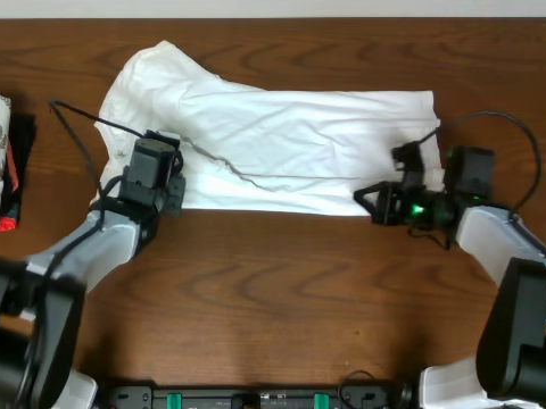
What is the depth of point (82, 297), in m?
0.471
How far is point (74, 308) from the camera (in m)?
0.459
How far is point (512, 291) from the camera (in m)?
0.463
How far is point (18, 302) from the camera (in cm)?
49.5
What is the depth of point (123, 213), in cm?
65.1
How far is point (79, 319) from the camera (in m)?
0.482
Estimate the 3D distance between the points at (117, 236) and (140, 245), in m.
0.086
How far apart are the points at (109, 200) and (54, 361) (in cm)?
26.9
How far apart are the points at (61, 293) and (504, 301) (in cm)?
39.9
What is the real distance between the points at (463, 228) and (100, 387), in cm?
51.6
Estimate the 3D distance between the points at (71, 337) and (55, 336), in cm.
2.9
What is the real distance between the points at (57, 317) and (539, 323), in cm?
42.1
